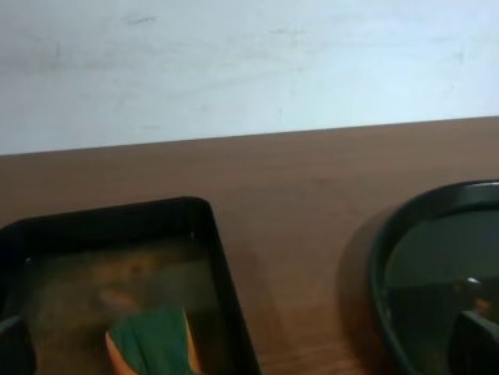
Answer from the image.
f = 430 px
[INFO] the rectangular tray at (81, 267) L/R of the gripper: left
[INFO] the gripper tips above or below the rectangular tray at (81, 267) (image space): below
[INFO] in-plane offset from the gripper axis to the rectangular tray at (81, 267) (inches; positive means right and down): -5.7, 6.1
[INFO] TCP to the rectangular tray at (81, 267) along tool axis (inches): 9.2
